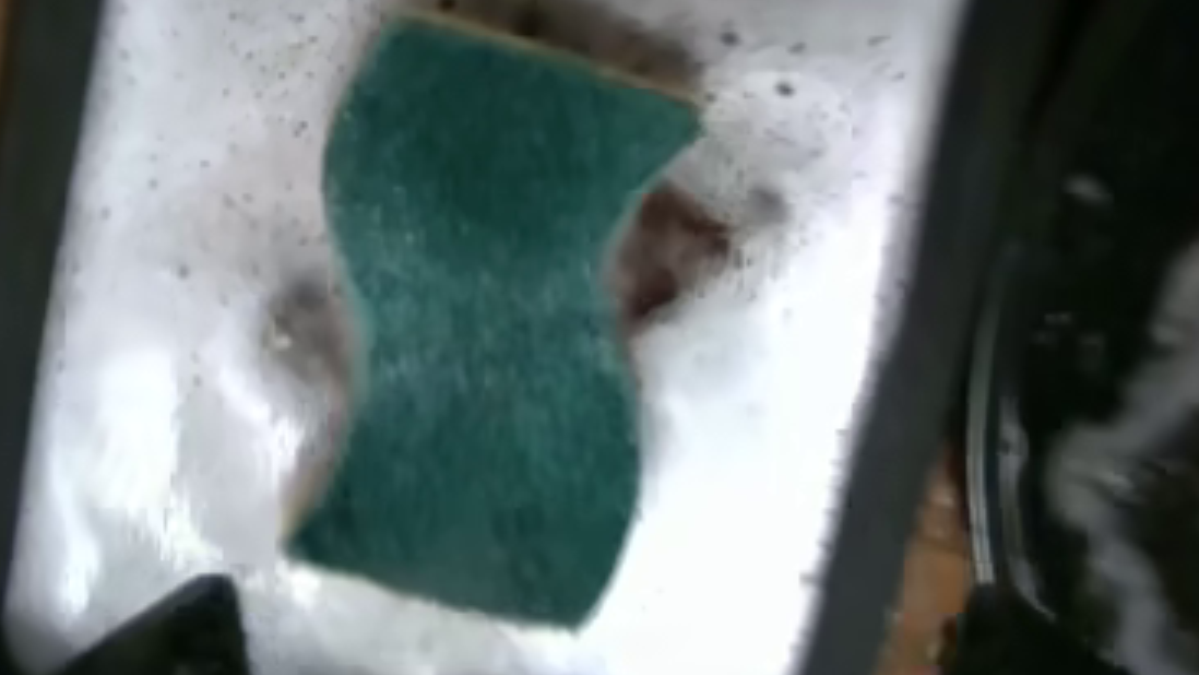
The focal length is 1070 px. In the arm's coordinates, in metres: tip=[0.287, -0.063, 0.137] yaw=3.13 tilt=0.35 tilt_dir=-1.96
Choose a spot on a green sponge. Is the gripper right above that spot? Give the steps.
Green sponge: pixel (493, 309)
Going straight down, the gripper lands at: (511, 350)
Gap right in the image ≈ -0.004 m
Gap up in the image ≈ 0.009 m
Image right, in the arm's axes = (cos(yaw), sin(yaw)) = (cos(3.13), sin(3.13)) = (-1.000, 0.012)
Image up, in the arm's axes = (-sin(yaw), cos(yaw)) = (-0.012, -1.000)
Move = gap right × image right + gap up × image up = -0.004 × (-1.000, 0.012) + 0.009 × (-0.012, -1.000) = (0.004, -0.009) m
New position = tip + move = (0.287, -0.063) + (0.004, -0.009) = (0.291, -0.072) m
Length of the move = √(0.004² + (-0.009)²) = 0.010 m
Lined up (within 0.02 m)? 0.010 < 0.02, so yes
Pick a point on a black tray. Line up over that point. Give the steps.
Black tray: pixel (945, 162)
Going straight down, the gripper lands at: (511, 350)
Gap right in the image ≈ 0.097 m
Gap up in the image ≈ 0.038 m
Image right, in the arm's axes = (cos(yaw), sin(yaw)) = (cos(3.13), sin(3.13)) = (-1.000, 0.012)
Image up, in the arm's axes = (-sin(yaw), cos(yaw)) = (-0.012, -1.000)
Move = gap right × image right + gap up × image up = 0.097 × (-1.000, 0.012) + 0.038 × (-0.012, -1.000) = (-0.097, -0.037) m
New position = tip + move = (0.287, -0.063) + (-0.097, -0.037) = (0.190, -0.100) m
Length of the move = √((-0.097)² + (-0.037)²) = 0.104 m
Lined up before the move (within 0.02 m)? 0.104 ≥ 0.02, so no
